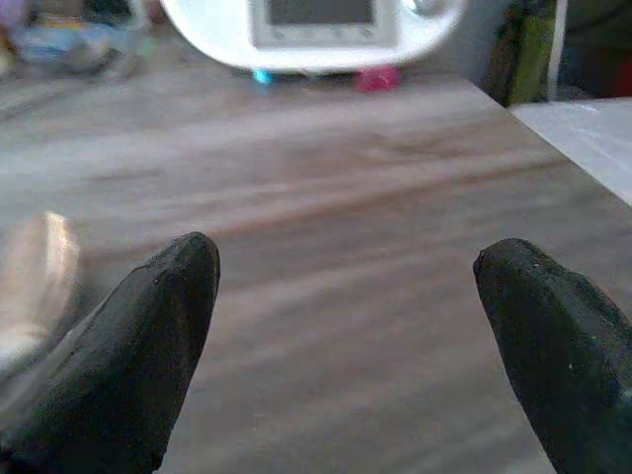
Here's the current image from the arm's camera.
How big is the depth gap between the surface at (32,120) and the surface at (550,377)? by 8.6 inches
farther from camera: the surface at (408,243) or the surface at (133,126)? The surface at (133,126) is more distant.
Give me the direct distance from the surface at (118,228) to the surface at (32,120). Just about 6.3 inches.
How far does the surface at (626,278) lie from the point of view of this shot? The surface at (626,278) sits about 7.1 inches away.
